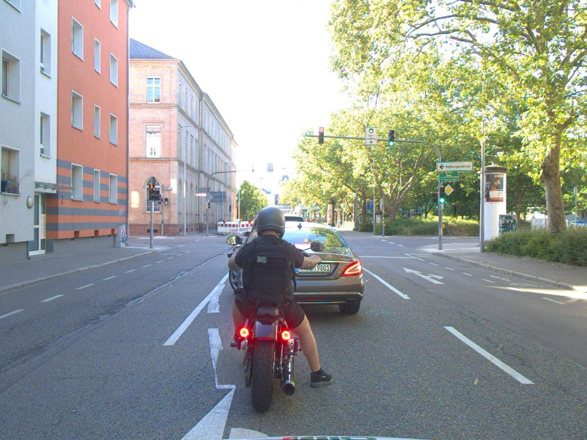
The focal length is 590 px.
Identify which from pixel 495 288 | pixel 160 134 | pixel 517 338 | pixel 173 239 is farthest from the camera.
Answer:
pixel 160 134

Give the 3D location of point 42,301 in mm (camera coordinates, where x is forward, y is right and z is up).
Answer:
(11204, -4725, -1467)

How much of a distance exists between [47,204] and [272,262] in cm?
1931

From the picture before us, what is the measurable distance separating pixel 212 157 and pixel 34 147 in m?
50.3

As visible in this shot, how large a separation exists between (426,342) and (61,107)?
18.6 meters

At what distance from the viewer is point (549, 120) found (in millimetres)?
21004

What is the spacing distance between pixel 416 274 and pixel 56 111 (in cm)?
1420

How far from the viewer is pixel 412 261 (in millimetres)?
22173

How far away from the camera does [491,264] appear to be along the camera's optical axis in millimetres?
20134

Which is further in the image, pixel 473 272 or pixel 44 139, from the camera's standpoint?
pixel 44 139

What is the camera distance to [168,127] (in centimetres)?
4821

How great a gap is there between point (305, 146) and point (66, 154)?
5368 centimetres

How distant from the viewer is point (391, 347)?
7.74 metres

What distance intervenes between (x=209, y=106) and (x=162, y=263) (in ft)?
153

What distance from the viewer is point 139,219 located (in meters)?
48.2

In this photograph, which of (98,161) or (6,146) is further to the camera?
(98,161)

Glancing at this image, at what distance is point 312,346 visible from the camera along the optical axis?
533 cm

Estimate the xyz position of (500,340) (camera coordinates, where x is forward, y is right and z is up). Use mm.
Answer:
(7691, 2693, -1494)

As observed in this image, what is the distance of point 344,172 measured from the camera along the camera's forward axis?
6985 cm

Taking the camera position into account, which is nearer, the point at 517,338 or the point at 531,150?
the point at 517,338

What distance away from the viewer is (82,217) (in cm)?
2435

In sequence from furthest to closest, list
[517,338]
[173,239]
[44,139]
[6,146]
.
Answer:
1. [173,239]
2. [44,139]
3. [6,146]
4. [517,338]

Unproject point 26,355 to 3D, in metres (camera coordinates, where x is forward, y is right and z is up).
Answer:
(6.96, -3.12, -1.51)
